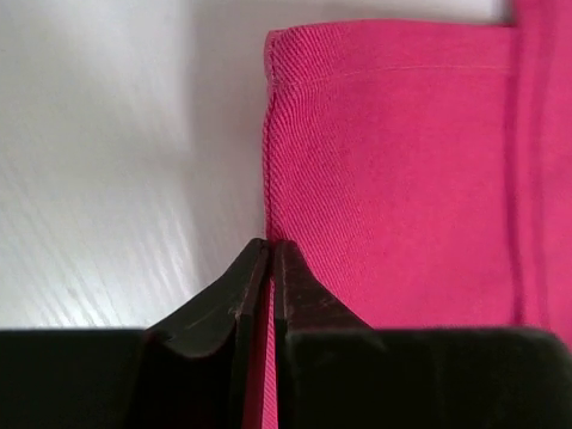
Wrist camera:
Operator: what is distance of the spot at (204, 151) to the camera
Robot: 17.3cm
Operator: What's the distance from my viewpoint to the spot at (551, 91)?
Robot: 19.9cm
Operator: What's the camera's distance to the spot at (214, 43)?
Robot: 16.1cm
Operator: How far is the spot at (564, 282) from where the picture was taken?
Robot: 23.2cm
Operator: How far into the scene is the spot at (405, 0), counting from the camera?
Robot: 17.4cm
